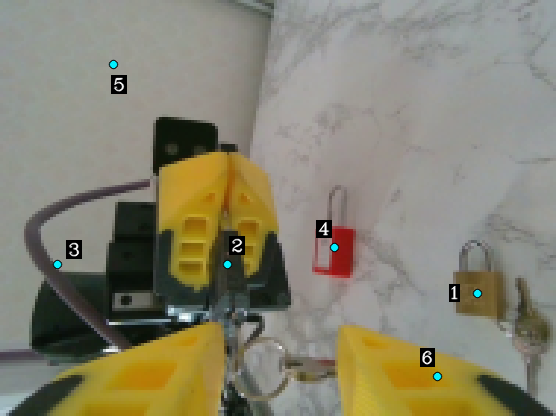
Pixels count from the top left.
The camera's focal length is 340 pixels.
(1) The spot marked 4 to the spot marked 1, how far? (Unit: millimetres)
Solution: Approximately 137 mm.
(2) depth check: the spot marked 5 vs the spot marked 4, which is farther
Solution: The spot marked 5, it's more distant.
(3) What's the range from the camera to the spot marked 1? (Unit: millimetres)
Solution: Its depth is about 181 mm.
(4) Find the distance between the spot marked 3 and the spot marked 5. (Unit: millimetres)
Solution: It's about 404 mm.
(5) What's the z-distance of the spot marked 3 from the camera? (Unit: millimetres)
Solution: About 650 mm from the camera.
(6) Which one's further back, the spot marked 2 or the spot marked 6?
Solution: Probably the spot marked 2.
